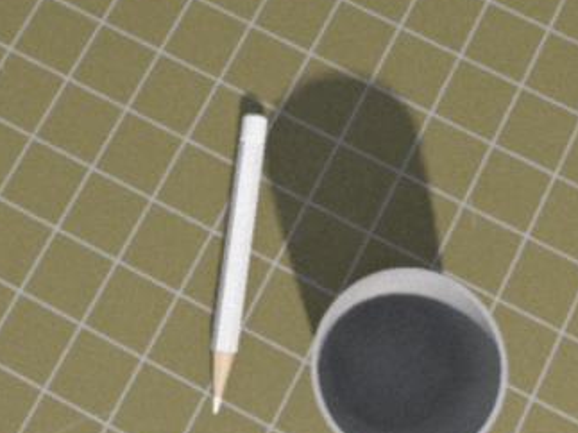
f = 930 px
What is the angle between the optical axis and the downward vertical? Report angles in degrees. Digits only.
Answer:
9
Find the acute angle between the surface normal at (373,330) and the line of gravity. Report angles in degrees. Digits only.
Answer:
0
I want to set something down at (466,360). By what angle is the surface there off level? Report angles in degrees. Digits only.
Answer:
84
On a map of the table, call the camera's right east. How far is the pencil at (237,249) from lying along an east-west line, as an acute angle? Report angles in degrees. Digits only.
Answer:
83
